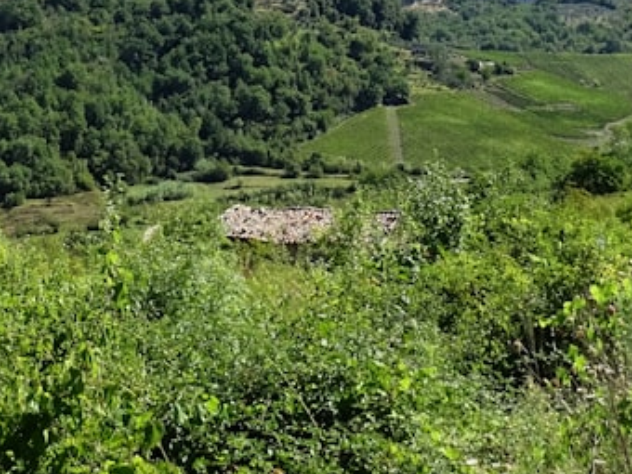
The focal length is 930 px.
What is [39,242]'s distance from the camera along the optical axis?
51.8 feet

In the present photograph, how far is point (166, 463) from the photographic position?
16.3 feet

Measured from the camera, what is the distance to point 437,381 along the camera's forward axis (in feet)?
22.5

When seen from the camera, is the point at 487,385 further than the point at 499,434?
Yes

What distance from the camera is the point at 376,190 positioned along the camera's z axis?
25.2 metres

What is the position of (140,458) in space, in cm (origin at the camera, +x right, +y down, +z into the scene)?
(-84, 103, 442)

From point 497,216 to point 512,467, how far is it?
14.3m

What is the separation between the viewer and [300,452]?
238 inches

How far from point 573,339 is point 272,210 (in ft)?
165

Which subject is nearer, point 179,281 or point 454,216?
point 179,281

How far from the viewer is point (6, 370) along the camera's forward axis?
16.5 feet

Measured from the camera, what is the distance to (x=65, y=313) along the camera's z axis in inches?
249

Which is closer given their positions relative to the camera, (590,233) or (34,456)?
(34,456)

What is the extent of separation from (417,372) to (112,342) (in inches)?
80.8

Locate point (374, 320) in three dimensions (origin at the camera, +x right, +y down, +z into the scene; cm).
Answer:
(54, 79, 916)

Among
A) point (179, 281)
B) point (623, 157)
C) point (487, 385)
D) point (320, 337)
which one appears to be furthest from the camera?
point (623, 157)

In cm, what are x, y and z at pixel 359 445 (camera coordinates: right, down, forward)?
(26, 129, 603)

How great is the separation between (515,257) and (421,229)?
8.39 feet

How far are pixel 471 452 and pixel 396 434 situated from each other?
679mm

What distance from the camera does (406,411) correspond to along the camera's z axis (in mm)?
6269

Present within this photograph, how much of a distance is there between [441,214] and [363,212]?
8.69 ft

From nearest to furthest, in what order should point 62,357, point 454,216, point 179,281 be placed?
point 62,357 < point 179,281 < point 454,216

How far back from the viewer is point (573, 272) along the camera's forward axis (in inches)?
491
